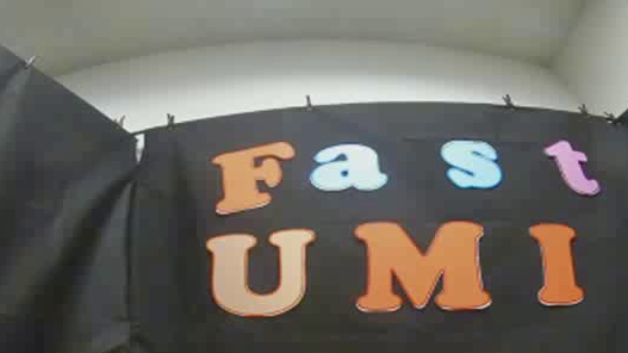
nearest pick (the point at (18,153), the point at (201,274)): point at (18,153)
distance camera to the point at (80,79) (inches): 66.7
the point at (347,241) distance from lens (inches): 35.8
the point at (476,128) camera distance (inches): 41.3
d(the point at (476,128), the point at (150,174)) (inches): 37.1
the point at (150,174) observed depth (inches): 42.7
